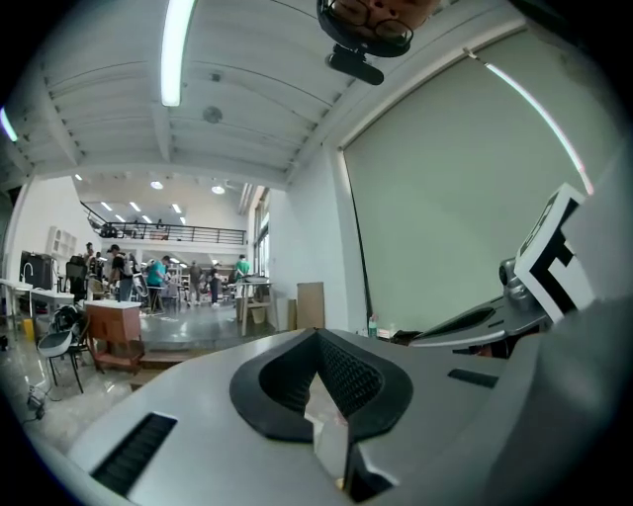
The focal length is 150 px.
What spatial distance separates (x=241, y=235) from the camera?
5159 millimetres

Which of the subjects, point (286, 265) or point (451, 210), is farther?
point (286, 265)

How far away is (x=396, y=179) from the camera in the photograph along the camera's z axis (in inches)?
43.20

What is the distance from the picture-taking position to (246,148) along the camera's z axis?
180.1 centimetres

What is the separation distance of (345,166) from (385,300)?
5.077ft

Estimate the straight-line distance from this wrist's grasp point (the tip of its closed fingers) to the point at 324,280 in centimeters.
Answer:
143.1

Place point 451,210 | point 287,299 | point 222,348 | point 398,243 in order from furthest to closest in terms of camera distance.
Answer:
point 287,299, point 222,348, point 398,243, point 451,210

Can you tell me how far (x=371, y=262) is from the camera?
1.344m

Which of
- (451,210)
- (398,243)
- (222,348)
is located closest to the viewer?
(451,210)

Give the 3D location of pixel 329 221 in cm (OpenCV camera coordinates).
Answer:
(15.6, -33.6, 148.4)

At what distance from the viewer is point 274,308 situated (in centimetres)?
211.4

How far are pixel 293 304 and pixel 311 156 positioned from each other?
2135mm

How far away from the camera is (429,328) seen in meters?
0.843

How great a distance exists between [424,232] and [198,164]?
282.8cm

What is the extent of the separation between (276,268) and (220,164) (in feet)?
6.721

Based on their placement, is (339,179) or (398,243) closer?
(398,243)

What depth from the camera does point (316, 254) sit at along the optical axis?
1661 millimetres

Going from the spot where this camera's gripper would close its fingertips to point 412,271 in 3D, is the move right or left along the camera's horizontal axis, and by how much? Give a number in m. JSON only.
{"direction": "right", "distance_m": 0.727}

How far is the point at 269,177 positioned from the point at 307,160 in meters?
0.711

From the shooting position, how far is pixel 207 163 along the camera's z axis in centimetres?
172.9

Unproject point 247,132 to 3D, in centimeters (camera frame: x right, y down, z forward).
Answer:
(-87.0, -160.4, 154.1)

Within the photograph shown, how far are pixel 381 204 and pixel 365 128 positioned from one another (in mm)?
942

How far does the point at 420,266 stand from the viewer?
947 millimetres

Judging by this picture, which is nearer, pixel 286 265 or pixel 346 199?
pixel 346 199

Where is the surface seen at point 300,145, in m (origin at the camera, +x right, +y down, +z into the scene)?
(-0.205, -1.594, 1.889)

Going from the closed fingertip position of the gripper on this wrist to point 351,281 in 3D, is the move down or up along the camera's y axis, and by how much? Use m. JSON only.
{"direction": "down", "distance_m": 0.179}

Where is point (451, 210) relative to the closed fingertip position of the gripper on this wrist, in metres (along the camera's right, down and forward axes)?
(0.884, -0.348, 0.641)
